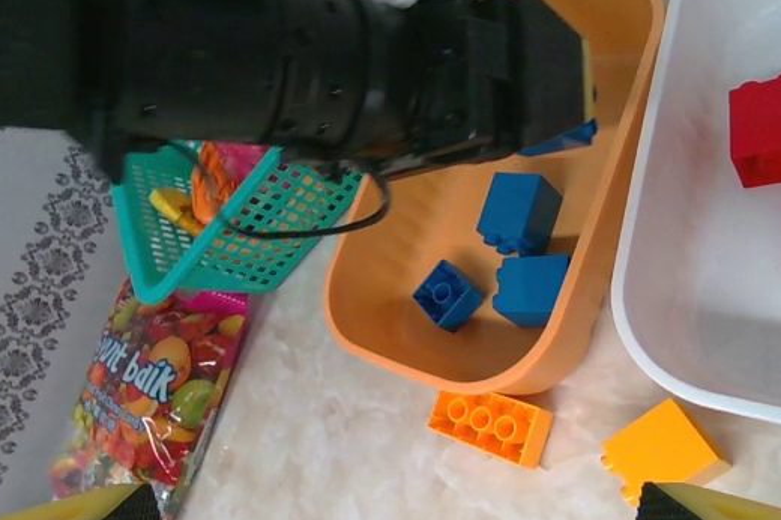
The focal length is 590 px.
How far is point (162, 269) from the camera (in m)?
0.466
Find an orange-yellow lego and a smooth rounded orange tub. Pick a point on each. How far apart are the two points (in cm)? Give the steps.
Orange-yellow lego: at (508, 427), depth ≈ 31.6 cm
Smooth rounded orange tub: at (612, 5), depth ≈ 33.0 cm
Offset in the image plane ≈ 24.2 cm
Depth offset = 33.0 − 31.6 = 1.4 cm
Straight-line distance = √(offset in the image plane² + depth offset²) = √(24.2² + 1.4²) = 24.2 cm
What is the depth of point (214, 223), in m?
0.401
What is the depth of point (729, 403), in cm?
21.2
